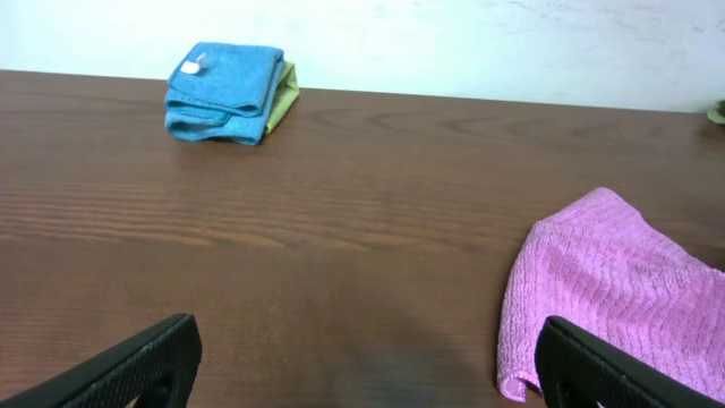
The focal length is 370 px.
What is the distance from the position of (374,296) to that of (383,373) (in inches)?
2.46

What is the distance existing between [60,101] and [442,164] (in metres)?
0.530

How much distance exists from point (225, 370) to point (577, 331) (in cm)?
22.4

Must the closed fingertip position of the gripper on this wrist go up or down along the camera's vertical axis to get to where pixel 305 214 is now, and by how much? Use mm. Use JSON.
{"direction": "up", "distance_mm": 24}

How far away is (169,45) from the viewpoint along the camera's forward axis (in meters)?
0.572

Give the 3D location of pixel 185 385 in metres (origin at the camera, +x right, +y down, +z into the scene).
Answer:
(-0.044, 0.044, 0.089)

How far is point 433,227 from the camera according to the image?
1.188 feet

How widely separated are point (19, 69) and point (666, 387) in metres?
0.831

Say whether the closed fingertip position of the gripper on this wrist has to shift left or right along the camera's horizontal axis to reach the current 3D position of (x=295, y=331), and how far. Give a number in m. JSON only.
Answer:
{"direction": "left", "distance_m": 0.049}

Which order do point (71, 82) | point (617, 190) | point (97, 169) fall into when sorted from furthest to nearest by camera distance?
point (71, 82)
point (617, 190)
point (97, 169)

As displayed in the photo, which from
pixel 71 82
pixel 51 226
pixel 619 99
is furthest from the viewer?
pixel 619 99

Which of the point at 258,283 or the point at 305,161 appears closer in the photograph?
the point at 258,283

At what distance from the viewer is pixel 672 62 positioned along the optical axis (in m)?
0.602

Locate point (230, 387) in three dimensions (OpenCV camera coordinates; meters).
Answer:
(-0.085, 0.115, 0.231)

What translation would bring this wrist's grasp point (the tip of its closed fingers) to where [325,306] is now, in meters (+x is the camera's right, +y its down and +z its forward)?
(-0.029, 0.044, 0.187)

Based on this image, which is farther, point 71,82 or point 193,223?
point 71,82

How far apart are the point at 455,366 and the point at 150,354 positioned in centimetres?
22.2

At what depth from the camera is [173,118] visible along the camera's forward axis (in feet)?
1.379

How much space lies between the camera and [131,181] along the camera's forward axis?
0.382 meters

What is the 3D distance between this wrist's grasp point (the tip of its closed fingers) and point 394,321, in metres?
0.190

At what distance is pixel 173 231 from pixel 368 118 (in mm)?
308

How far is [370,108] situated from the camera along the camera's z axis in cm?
56.1

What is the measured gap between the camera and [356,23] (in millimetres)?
562

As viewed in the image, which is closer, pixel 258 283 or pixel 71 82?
pixel 258 283

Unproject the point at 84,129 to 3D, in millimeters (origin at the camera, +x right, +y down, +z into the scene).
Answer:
(-350, -94, 453)

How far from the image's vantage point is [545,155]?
1.599ft

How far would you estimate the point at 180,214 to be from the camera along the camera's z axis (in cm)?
34.9
